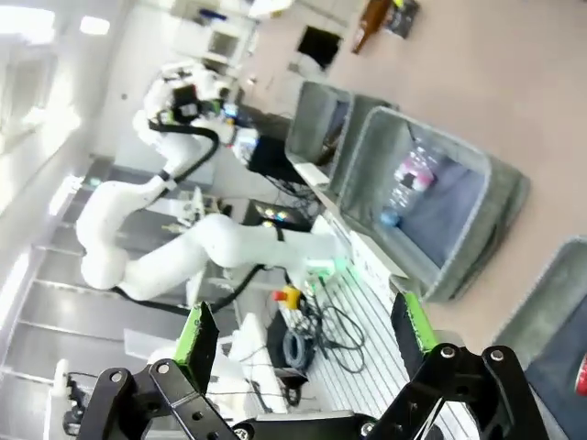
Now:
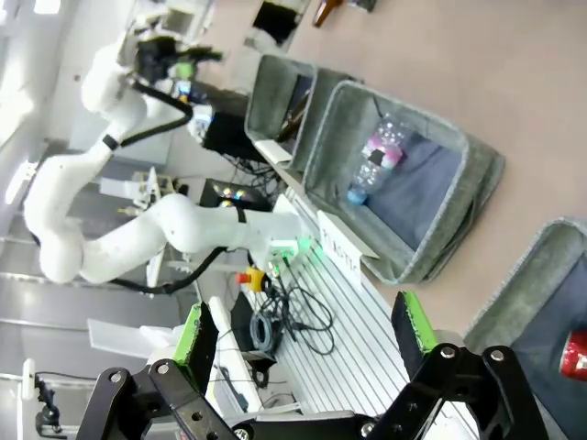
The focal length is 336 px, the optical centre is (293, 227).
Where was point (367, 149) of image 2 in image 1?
[399, 173]
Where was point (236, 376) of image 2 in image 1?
[266, 390]
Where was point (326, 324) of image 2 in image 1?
[358, 343]
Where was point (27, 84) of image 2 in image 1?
[74, 101]
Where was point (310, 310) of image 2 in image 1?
[343, 329]
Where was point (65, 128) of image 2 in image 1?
[111, 145]
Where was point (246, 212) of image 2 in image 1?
[284, 231]
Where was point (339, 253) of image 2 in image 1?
[370, 273]
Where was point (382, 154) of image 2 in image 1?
[414, 177]
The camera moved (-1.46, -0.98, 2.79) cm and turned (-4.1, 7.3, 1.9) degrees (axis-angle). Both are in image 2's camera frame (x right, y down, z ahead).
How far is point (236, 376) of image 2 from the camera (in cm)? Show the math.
Same point in image 1: (266, 390)
Lens distortion: too large to triangulate
Depth ≈ 103.0 cm
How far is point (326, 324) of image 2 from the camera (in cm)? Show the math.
Same point in image 1: (358, 343)
Lens distortion: too large to triangulate
Depth ≈ 84.2 cm
